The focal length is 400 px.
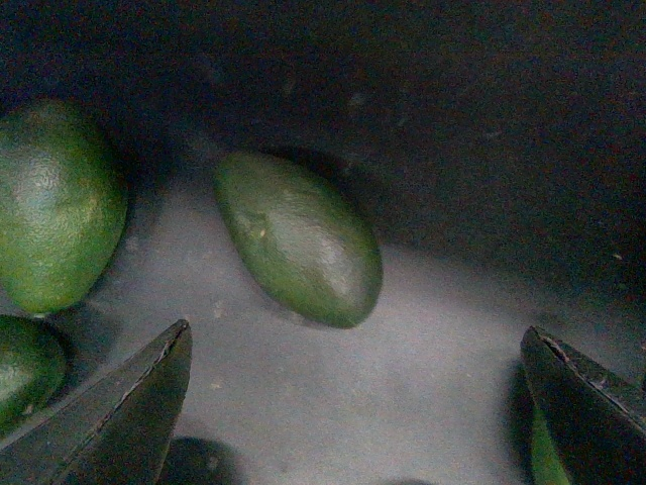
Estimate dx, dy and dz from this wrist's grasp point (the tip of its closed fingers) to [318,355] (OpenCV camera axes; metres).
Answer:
(-0.010, 0.032, 0.103)

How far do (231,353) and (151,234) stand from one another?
0.235ft

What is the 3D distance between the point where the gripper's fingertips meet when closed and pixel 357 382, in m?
0.113

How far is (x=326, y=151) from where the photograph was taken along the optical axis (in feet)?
0.704

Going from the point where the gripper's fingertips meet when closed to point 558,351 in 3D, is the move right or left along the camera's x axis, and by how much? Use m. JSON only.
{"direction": "right", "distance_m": 0.044}

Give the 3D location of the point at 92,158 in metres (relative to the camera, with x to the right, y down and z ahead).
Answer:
(-0.100, -0.039, 0.172)

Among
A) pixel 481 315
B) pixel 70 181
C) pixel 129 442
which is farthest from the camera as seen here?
pixel 481 315

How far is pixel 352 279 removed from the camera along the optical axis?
0.548 ft

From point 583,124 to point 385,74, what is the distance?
117 millimetres

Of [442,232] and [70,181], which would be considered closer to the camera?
[70,181]

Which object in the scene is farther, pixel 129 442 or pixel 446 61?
pixel 446 61

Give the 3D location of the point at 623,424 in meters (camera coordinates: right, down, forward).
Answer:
(0.053, 0.031, 0.070)

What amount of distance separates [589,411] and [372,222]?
0.145 meters

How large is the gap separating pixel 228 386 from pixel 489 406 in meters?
0.134

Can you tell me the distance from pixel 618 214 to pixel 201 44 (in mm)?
248

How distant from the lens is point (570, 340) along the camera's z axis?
0.216 meters

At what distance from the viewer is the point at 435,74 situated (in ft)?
0.727

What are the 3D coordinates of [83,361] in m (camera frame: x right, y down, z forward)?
(-0.116, 0.055, 0.193)

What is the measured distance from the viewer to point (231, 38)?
0.215 meters

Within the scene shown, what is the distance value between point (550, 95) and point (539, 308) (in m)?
0.119

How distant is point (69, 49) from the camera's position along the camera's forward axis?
206 mm

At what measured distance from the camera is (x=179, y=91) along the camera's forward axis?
0.689ft

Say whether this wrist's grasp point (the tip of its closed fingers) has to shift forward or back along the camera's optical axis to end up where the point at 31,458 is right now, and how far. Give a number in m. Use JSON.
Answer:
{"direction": "back", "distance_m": 0.042}

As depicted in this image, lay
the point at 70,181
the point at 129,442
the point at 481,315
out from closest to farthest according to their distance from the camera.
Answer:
the point at 129,442
the point at 70,181
the point at 481,315

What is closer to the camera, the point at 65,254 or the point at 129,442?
the point at 129,442

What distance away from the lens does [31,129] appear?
164 mm

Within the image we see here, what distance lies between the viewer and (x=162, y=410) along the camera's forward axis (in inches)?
3.30
